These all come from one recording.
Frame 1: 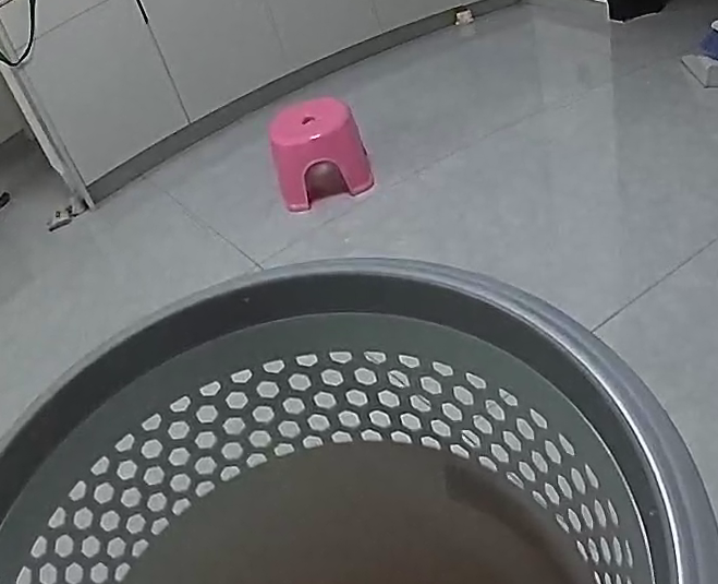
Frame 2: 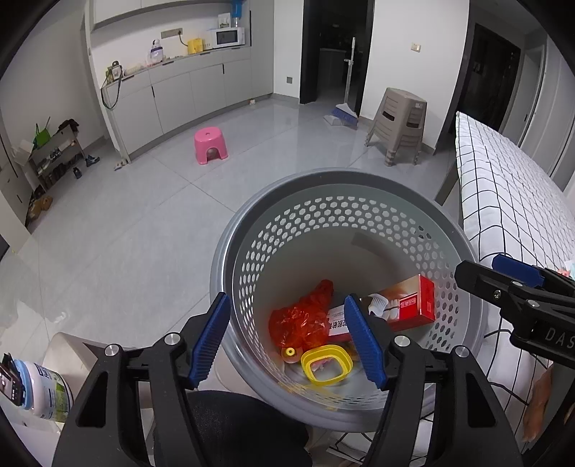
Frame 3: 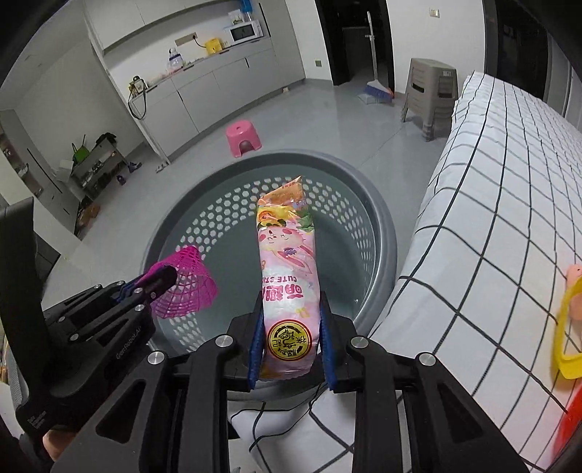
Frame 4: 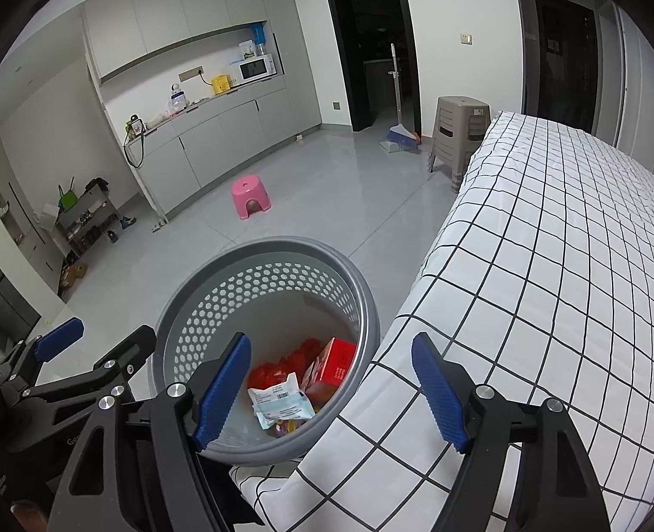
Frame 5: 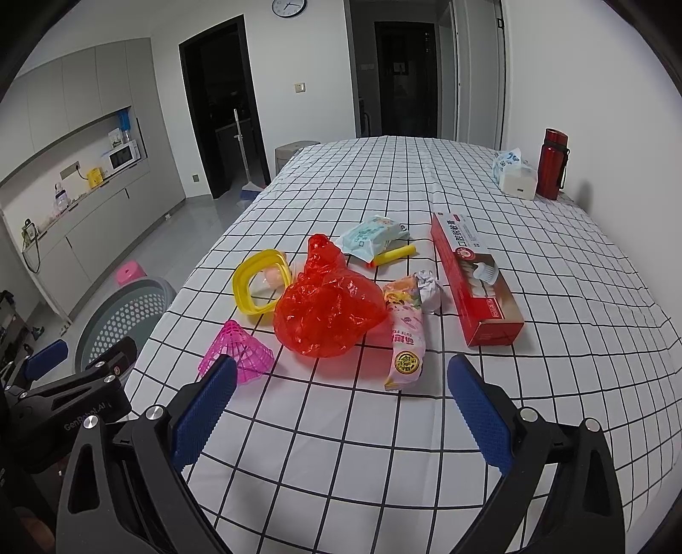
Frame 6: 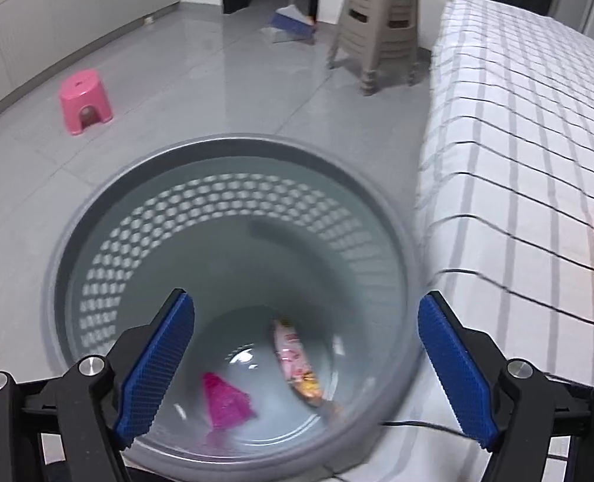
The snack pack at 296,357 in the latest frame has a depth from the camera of 0.43 metres.
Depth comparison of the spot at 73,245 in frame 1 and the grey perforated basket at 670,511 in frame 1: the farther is the spot at 73,245 in frame 1.
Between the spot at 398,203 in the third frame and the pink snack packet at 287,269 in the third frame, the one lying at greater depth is the spot at 398,203 in the third frame.
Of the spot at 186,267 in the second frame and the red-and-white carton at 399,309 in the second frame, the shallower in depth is the red-and-white carton at 399,309 in the second frame.
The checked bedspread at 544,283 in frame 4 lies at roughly 0.19 metres from the camera.
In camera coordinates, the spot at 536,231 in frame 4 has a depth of 0.23 metres.
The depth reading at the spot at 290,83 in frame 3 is 2.31 metres.
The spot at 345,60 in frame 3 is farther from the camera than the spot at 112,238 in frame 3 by 0.42 metres.
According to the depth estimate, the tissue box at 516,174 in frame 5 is 0.45 metres from the camera.
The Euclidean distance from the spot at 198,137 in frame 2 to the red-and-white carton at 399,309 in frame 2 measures 1.70 metres.
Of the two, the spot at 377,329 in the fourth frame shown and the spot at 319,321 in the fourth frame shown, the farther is the spot at 319,321 in the fourth frame shown.
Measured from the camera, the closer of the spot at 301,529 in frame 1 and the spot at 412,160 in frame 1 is the spot at 301,529 in frame 1.
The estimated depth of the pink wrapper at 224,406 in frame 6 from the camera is 0.39 metres.
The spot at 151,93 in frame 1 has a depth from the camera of 2.19 metres.
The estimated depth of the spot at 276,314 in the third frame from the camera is 0.10 metres.
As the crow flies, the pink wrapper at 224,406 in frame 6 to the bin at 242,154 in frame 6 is 0.29 metres.
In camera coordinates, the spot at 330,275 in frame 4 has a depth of 0.31 metres.
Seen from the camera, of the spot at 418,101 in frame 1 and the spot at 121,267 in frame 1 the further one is the spot at 418,101 in frame 1.
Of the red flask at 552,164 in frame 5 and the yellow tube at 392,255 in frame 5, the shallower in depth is the yellow tube.
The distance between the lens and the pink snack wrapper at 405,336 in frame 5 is 0.22 metres.
